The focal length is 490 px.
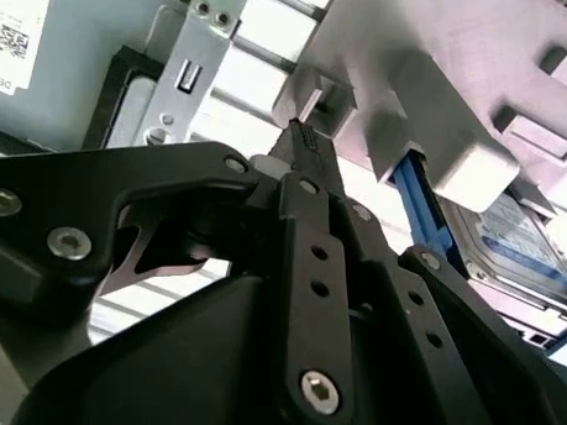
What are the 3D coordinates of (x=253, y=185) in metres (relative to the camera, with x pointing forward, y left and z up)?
(0.115, 0.007, 0.006)

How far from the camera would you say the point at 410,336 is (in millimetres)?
84

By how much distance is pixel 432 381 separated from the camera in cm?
7.5

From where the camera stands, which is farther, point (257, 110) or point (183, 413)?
point (257, 110)

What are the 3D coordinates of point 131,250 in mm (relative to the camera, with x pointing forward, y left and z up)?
(96, 30, -7)

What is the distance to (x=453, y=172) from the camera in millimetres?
209

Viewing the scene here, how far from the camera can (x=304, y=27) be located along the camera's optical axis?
1.028 ft

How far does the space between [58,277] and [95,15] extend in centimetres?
12.5

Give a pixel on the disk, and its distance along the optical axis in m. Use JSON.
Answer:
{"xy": [521, 242], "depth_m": 0.284}

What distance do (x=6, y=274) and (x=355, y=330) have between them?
0.059 m

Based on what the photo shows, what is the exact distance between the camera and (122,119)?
17.0 centimetres

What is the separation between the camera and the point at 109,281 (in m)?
0.091

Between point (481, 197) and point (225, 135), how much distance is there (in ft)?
0.655

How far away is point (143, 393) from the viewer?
0.062m

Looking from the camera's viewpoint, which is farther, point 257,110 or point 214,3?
point 257,110

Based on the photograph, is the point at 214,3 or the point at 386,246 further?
the point at 214,3

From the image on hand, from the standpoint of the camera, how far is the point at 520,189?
345 mm

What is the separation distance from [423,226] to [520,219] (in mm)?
85
